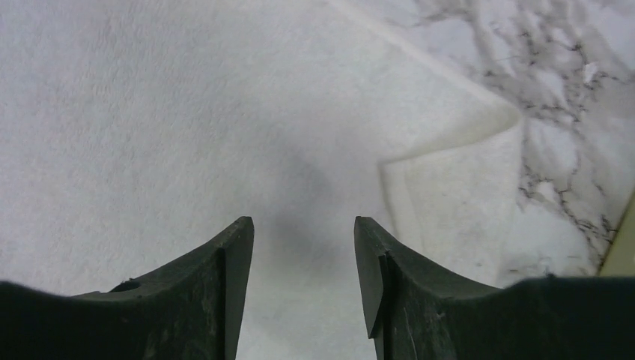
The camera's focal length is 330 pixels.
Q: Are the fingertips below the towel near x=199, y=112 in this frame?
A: Yes.
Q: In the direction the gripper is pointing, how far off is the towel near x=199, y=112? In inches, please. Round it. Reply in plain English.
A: Along the gripper's pointing direction, the towel near x=199, y=112 lies ahead of the fingertips by 2 in.
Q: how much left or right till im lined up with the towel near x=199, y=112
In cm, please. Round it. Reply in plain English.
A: Taken left-right from the claw, the towel near x=199, y=112 is located 6 cm to the left.
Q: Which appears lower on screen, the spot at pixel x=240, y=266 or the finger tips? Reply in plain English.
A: The spot at pixel x=240, y=266 is lower in the frame.
